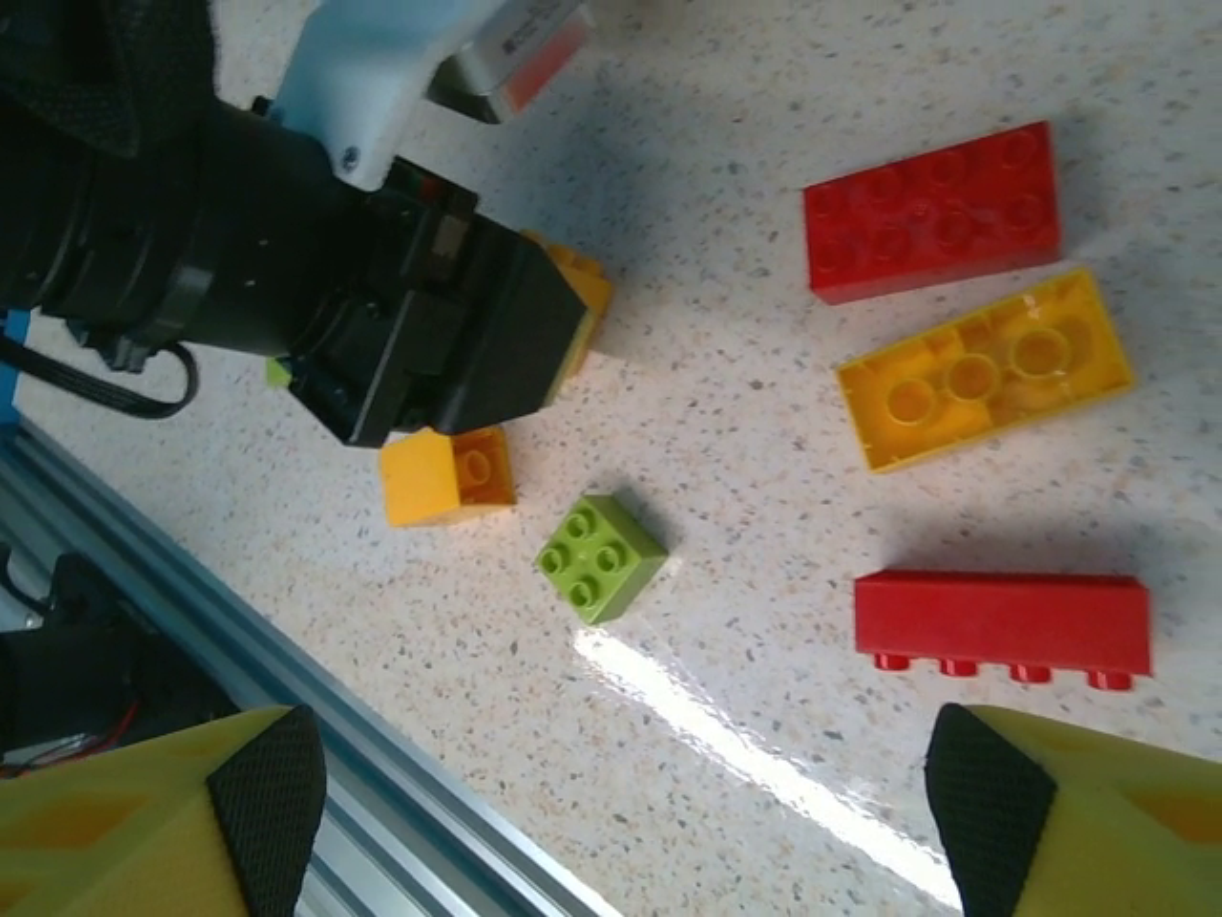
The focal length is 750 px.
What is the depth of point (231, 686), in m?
0.393
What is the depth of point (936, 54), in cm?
21.7
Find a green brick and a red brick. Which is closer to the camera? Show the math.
Green brick: pixel (602, 558), depth ≈ 24.7 cm
Red brick: pixel (934, 213), depth ≈ 19.7 cm
Comparison: 19.7 < 24.7
Answer: red brick
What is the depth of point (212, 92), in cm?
13.8
